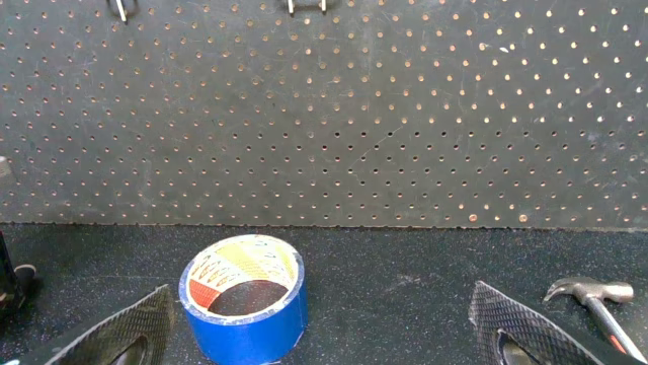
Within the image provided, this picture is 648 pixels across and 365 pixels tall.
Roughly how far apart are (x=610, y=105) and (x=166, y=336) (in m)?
0.391

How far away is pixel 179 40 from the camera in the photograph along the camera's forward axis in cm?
30.8

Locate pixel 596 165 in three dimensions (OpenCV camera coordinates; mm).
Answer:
(269, -20, 322)

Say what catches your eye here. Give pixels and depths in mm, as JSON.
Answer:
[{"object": "blue tape roll", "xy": [245, 298], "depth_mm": 288}]

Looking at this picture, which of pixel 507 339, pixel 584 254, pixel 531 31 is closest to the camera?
pixel 507 339

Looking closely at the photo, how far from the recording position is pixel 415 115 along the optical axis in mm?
317

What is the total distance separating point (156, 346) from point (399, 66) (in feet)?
0.941

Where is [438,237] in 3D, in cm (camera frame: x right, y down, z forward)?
(12.2, 5.4, 34.6)

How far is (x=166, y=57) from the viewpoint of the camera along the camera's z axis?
1.033 ft

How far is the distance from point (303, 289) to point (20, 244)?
1.118 feet

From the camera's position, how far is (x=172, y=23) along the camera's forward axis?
0.303 meters

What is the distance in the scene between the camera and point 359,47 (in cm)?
29.9

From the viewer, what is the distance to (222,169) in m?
0.354

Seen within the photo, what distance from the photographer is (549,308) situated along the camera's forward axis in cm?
26.4

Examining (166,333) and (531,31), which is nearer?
(166,333)

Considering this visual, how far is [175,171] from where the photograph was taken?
0.359 metres

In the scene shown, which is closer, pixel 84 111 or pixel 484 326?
pixel 484 326

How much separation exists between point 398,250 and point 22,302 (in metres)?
0.346
